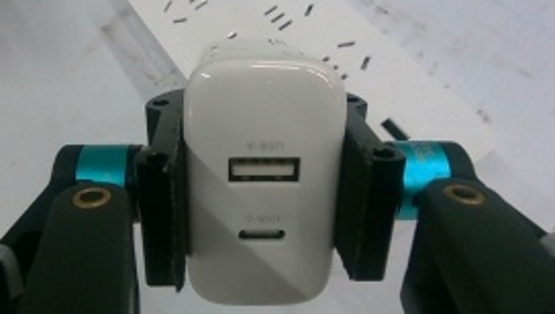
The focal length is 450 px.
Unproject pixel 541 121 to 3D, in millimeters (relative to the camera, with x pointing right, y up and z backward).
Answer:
(120, 17, -221)

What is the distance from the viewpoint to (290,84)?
0.088 meters

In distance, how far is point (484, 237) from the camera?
0.069 m

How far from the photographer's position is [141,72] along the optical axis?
0.854 feet

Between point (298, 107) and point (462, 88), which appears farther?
point (462, 88)

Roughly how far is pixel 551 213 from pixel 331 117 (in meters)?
0.156

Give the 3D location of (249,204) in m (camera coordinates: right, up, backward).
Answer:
(-0.006, -0.010, -0.097)

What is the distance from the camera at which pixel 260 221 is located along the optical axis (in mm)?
98

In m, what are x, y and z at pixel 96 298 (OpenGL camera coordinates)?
(-0.022, -0.017, -0.052)

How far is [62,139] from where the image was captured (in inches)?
9.78

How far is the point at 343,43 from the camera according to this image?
21.4 centimetres

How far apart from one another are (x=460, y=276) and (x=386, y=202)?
0.024 meters

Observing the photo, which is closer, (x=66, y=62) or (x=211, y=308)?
(x=211, y=308)

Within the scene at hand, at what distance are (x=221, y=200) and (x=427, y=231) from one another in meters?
0.041

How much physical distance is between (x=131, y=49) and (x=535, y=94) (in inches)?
8.62

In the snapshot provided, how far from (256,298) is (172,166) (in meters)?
0.042

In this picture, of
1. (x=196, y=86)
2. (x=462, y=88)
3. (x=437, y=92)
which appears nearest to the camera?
(x=196, y=86)

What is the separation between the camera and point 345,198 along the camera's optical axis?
96 mm

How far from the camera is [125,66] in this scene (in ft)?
0.866

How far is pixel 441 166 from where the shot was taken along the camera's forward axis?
0.091m

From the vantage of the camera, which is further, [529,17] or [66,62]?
[66,62]

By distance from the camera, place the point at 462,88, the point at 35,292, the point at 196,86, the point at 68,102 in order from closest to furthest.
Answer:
the point at 35,292, the point at 196,86, the point at 462,88, the point at 68,102

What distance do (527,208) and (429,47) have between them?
0.092 m
